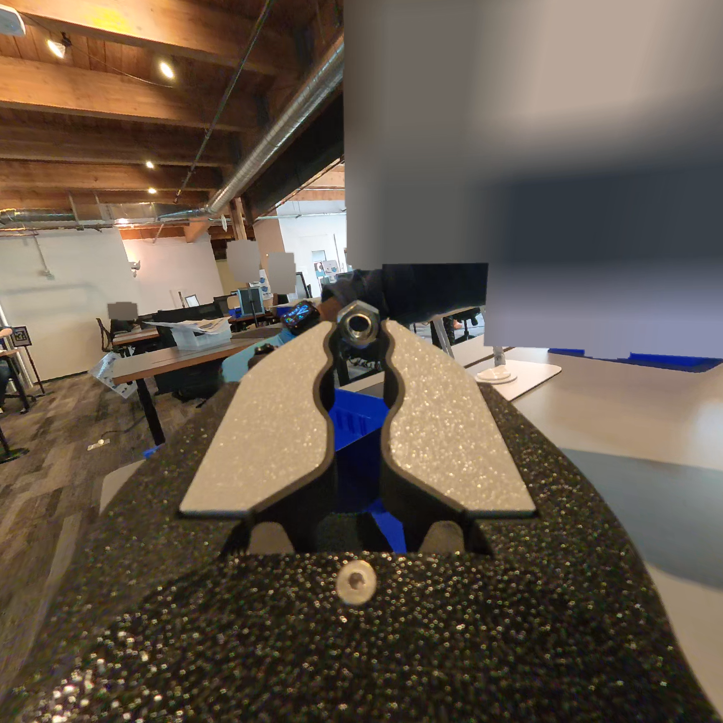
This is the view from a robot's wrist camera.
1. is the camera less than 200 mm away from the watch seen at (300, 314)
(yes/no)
No
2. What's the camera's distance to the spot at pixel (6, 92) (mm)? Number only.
3029
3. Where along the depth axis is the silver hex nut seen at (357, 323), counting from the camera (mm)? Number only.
135
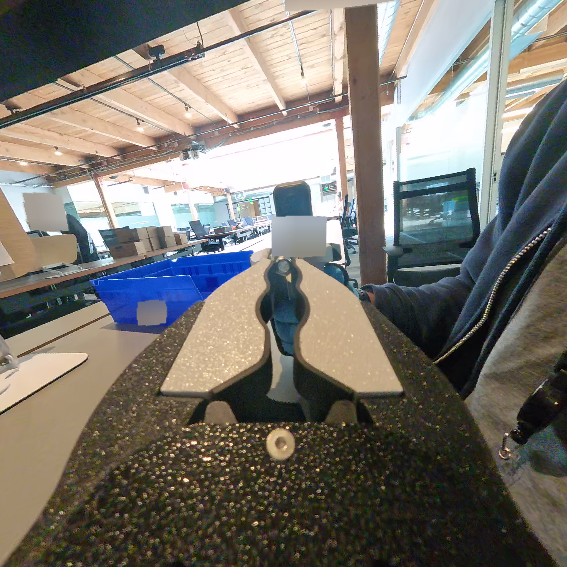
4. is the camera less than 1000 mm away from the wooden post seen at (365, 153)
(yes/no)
No
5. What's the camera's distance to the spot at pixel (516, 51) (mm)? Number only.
3032
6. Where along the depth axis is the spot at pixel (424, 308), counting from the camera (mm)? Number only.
317
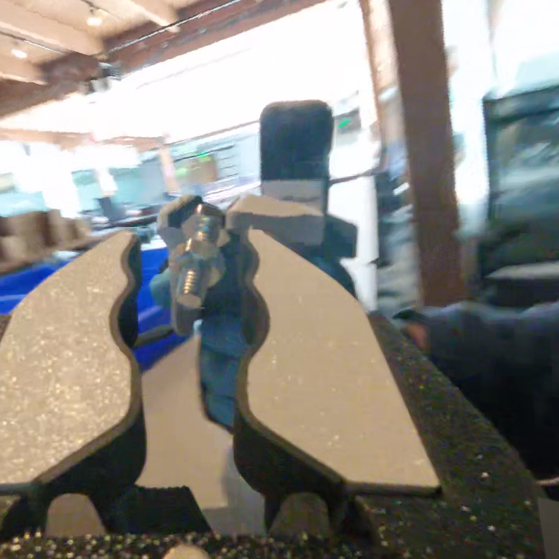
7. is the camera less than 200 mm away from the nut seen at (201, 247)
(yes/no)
Yes
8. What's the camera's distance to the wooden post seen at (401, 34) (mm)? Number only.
1647
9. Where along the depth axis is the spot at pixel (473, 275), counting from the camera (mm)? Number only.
1535
